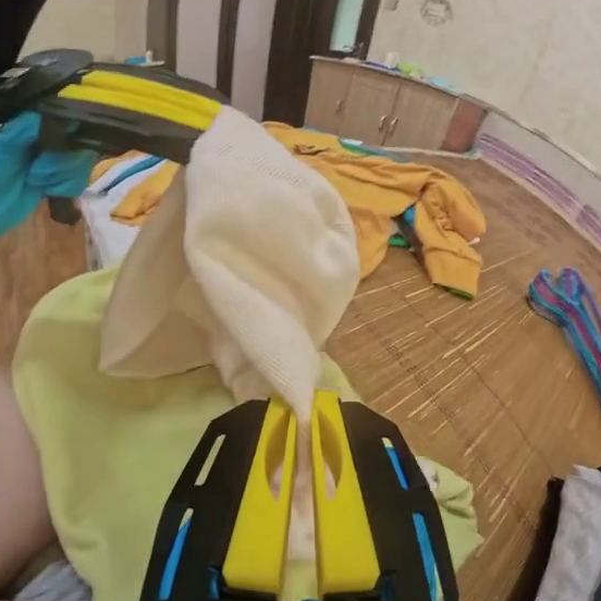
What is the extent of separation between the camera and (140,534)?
0.506 ft

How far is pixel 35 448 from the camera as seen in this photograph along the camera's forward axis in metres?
0.199

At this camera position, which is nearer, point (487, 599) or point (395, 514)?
point (395, 514)

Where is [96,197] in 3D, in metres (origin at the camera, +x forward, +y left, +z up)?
(0.616, 0.456, 0.268)

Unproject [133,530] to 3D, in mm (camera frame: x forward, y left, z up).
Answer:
(155, 124, -156)

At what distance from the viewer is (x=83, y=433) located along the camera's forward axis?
203mm

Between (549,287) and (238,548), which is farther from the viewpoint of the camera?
(549,287)

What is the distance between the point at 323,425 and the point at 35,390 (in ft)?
0.968

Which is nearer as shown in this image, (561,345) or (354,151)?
(561,345)

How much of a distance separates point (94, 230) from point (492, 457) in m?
0.778

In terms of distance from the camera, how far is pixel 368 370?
0.358 meters

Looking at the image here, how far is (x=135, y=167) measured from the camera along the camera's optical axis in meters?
0.651

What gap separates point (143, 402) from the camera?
24.0cm

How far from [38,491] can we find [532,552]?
0.554 meters

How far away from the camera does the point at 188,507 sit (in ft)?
0.200

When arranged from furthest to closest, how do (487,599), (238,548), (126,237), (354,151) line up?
(354,151), (126,237), (487,599), (238,548)

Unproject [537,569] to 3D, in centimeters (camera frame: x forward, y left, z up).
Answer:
(19.3, -29.4, -28.5)

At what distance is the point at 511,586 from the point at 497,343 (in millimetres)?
372

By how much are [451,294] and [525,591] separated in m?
0.475

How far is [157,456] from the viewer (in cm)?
20.5

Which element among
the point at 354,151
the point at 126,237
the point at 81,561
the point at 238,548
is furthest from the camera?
the point at 354,151

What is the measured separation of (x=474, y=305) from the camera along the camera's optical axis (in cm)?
51.9

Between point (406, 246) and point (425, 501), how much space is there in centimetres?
60.2
